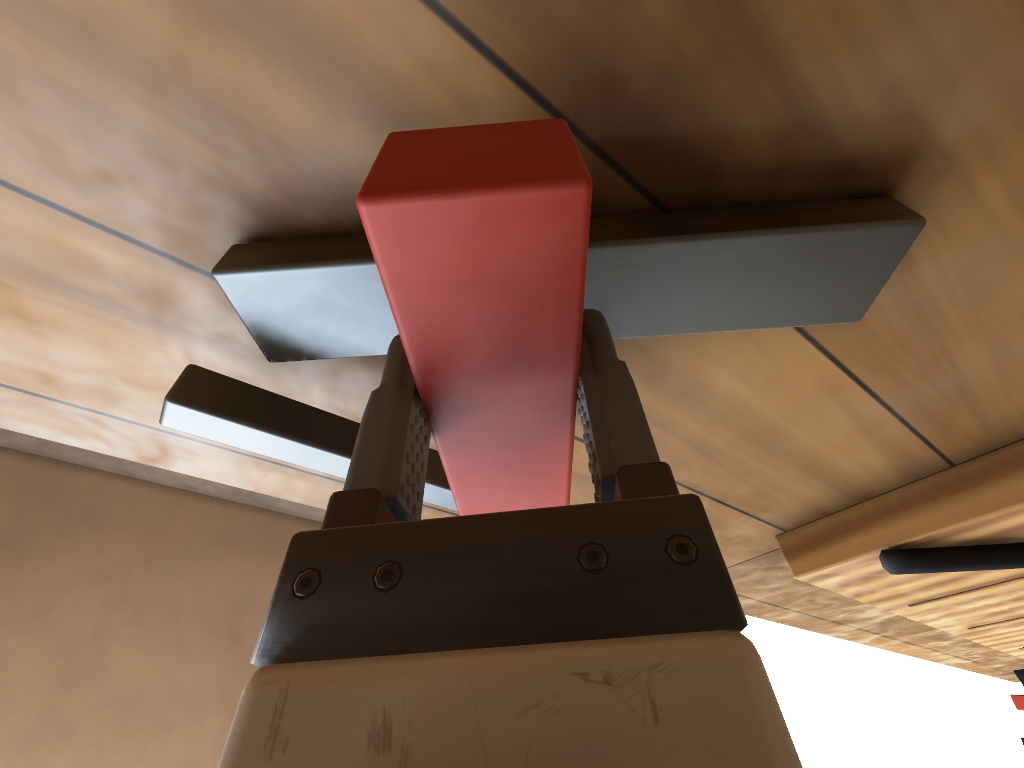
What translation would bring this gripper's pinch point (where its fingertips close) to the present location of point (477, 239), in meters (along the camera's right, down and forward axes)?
(-0.002, -0.013, -0.054)

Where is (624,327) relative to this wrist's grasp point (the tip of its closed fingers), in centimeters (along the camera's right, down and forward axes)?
(4.4, -0.7, 2.3)

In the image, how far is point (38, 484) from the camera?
1.452 meters

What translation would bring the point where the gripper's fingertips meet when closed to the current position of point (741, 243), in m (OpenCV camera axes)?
(0.074, -0.030, 0.001)

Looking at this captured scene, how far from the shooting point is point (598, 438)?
3.57 inches

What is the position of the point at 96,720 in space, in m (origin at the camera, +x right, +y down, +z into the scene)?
(-1.208, 0.979, 1.236)

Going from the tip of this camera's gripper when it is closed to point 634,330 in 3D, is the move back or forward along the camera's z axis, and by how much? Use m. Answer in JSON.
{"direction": "forward", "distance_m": 0.024}

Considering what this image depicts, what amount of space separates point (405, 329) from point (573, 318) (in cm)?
3.5

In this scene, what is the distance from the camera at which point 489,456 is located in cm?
12.5

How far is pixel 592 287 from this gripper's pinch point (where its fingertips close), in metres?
0.037

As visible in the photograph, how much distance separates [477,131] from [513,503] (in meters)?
0.110

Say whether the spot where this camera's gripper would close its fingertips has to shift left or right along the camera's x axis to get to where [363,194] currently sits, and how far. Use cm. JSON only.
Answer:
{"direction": "left", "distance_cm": 2.1}

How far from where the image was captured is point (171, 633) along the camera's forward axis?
56.50 inches

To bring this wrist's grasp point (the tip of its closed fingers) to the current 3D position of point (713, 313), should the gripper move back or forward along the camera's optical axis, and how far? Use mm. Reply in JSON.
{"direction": "forward", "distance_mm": 20}

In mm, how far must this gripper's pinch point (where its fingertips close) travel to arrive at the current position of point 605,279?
41

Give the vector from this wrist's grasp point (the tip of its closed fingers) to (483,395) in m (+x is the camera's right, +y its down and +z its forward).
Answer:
(-0.003, 0.016, -0.024)

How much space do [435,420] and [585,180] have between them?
6.8cm

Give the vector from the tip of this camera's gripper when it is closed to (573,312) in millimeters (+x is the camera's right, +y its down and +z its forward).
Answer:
(17, -2, -42)

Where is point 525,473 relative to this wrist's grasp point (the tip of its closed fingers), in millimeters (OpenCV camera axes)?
(8, 41, 3)

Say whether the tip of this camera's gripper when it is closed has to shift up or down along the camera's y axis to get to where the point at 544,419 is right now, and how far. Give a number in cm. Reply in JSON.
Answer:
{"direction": "down", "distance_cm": 2.2}
